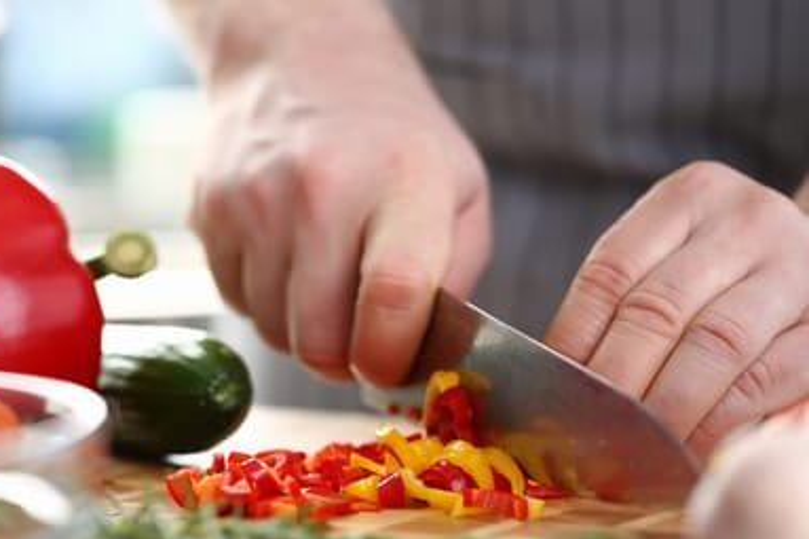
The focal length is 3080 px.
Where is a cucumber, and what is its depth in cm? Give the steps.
Position in the image: (170, 389)
Edges: (102, 370), (248, 409)
Size in the image = √((248 - 102)² + (409 - 370)²) = 151 px
Physical size ≈ 5.0 cm
Distance from the camera = focal length × physical size / size in the image = 3080 × 5.0 / 151 = 102.0 cm
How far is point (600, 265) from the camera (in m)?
0.996
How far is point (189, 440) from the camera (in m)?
1.026
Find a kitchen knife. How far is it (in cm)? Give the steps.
Position in the image: (548, 411)
Edges: (425, 339), (691, 487)
Size in the image = √((691 - 425)² + (487 - 339)²) = 304 px
Physical size ≈ 9.2 cm
Distance from the camera = focal length × physical size / size in the image = 3080 × 9.2 / 304 = 93.2 cm
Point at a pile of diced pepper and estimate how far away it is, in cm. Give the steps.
Position in the image: (377, 472)
Edges: (170, 489), (558, 489)
Size in the image = 558 - 170 = 388 px
Physical size ≈ 11.7 cm
Distance from the camera = focal length × physical size / size in the image = 3080 × 11.7 / 388 = 92.9 cm
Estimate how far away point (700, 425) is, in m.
0.989
